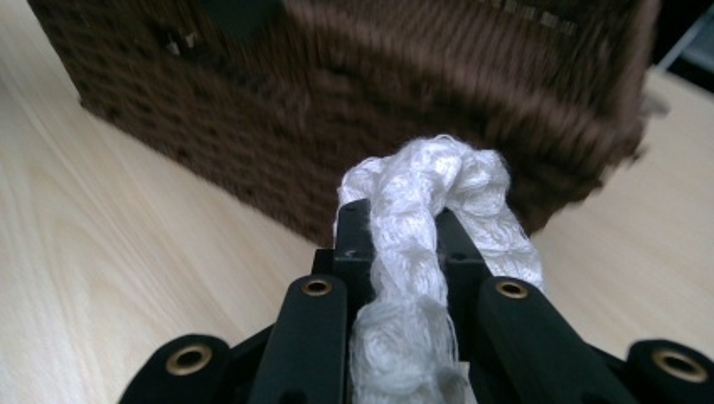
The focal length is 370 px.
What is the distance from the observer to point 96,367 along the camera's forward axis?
14.5 centimetres

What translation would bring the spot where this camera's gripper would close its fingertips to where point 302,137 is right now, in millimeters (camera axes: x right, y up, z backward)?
(-30, 32, -33)

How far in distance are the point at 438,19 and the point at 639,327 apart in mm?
322

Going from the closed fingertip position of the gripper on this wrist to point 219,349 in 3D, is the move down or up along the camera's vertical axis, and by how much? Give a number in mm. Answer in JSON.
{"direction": "down", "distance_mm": 18}

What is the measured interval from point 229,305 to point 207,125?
0.282 feet

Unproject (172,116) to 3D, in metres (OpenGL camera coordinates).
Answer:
(-0.094, 0.044, -0.187)

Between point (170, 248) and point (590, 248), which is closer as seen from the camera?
point (170, 248)

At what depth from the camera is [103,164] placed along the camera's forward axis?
0.207 m

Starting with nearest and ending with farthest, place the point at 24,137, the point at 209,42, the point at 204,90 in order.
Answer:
the point at 209,42
the point at 204,90
the point at 24,137

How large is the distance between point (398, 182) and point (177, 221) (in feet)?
0.480

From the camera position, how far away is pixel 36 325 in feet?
0.495

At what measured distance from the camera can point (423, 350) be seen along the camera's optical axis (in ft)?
0.221

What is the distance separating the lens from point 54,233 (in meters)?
0.177

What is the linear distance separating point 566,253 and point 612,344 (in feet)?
0.175

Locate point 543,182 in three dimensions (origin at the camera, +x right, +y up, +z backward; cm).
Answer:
(5.2, 0.5, -10.1)

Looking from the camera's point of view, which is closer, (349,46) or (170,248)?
(349,46)

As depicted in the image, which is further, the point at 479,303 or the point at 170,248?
the point at 170,248

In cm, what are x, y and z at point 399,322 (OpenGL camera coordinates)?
(0.8, -2.3, -6.9)

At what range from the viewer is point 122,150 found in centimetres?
21.5

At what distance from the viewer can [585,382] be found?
0.160 ft

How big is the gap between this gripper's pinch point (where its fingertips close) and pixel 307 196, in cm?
6.7

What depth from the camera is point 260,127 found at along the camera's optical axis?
6.11 inches

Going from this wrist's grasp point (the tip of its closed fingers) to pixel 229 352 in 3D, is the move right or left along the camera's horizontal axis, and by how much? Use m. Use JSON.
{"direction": "left", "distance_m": 0.029}

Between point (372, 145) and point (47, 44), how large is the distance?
0.970 ft

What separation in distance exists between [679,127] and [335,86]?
1.234 feet

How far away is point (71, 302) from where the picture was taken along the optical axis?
0.158 metres

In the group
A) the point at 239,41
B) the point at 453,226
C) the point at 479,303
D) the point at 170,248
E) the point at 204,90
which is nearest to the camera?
the point at 479,303
